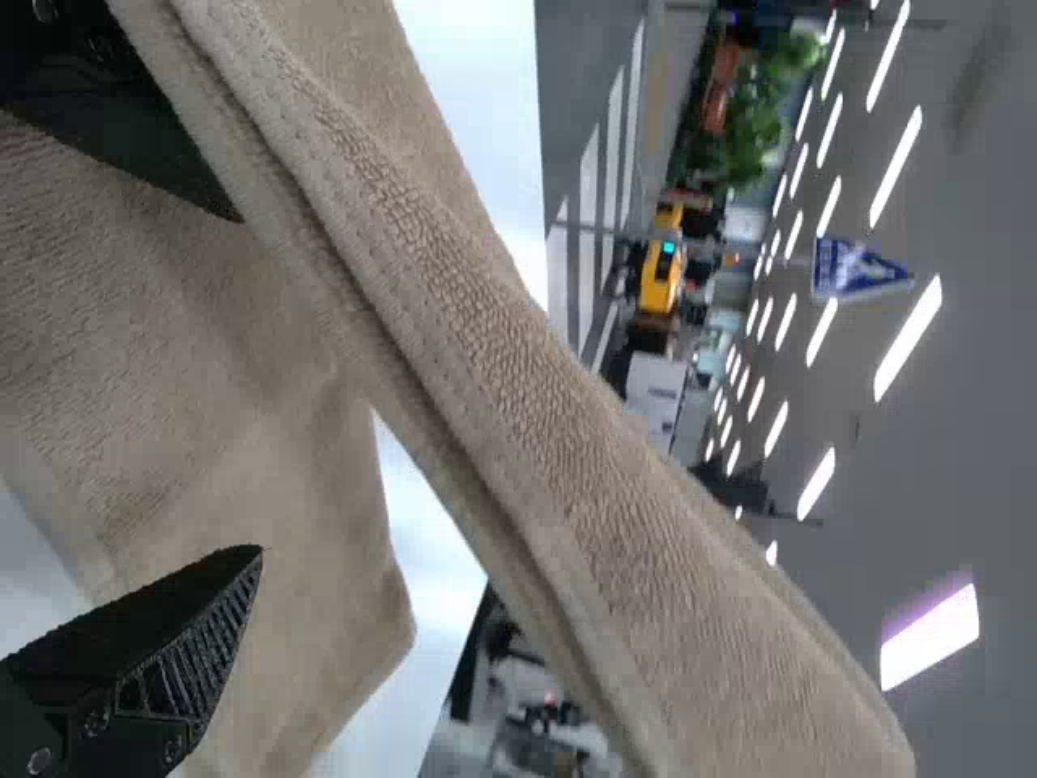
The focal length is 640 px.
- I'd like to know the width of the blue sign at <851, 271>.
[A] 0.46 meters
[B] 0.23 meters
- A
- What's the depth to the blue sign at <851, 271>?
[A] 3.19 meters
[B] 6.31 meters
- A
